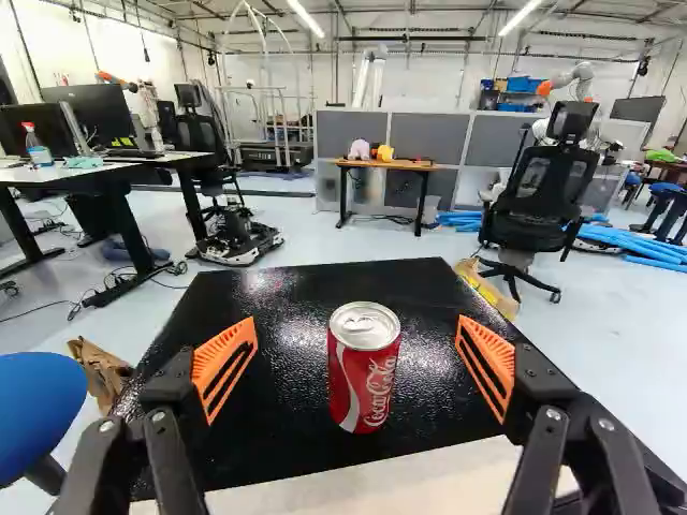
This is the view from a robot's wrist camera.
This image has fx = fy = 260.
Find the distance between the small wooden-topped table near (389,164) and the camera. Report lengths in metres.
2.401 metres
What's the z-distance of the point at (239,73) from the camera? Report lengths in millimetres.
6393 millimetres
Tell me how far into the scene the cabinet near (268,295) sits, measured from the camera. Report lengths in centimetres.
39.5 centimetres
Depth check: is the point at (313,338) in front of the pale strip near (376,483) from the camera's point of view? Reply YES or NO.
NO
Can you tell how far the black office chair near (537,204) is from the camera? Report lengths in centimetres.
150.7 centimetres
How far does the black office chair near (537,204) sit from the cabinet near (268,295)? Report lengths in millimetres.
1696 millimetres
